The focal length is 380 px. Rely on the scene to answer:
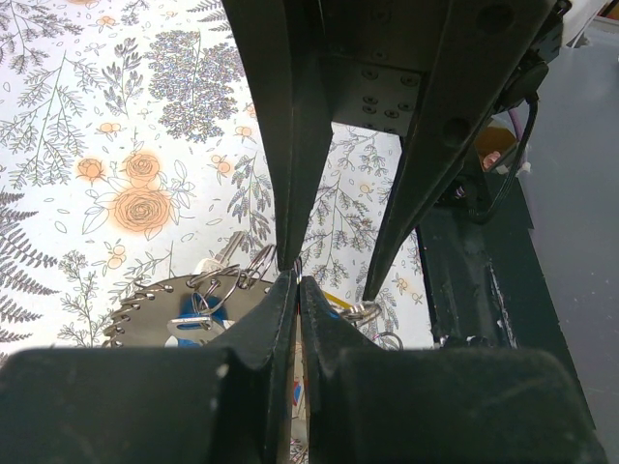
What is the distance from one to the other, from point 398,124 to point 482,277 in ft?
0.740

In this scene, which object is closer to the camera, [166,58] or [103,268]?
[103,268]

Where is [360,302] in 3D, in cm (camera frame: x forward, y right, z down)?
(29.9, 4.6, 5.2)

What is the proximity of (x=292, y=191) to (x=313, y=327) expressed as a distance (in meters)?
0.068

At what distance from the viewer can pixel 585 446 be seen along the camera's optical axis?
29 mm

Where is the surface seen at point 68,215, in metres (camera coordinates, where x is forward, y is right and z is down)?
(0.283, -0.176, -0.015)

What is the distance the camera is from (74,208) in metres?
0.286

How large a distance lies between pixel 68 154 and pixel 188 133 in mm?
98

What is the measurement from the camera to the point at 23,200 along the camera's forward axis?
28.1cm

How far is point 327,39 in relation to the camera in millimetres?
128

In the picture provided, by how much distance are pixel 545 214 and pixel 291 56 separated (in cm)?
38.0

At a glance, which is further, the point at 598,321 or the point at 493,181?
the point at 493,181

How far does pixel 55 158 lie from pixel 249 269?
0.183 metres

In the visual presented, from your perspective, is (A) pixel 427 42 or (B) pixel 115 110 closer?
(A) pixel 427 42

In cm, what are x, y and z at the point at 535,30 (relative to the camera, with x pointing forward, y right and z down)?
(8.6, 5.4, -4.7)

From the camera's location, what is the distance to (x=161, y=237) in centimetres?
29.0

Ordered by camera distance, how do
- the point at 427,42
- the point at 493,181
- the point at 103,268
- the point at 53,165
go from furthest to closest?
the point at 493,181 > the point at 53,165 > the point at 103,268 > the point at 427,42

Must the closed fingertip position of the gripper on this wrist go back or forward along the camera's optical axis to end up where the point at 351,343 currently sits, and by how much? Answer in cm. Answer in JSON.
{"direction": "back", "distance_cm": 6.8}

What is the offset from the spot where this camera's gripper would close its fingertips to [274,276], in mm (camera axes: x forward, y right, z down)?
(146, -20, 14)

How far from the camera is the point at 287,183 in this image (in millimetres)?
145

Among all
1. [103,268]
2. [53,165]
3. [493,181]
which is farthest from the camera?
[493,181]

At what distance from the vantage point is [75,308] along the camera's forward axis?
254 millimetres

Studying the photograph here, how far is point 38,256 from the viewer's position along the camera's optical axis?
264 mm

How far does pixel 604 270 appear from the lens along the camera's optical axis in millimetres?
372

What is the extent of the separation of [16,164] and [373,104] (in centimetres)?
28.7

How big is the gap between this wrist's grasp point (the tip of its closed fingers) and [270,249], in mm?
154

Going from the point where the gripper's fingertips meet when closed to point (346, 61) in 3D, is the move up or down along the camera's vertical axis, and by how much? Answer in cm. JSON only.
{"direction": "up", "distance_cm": 8.0}
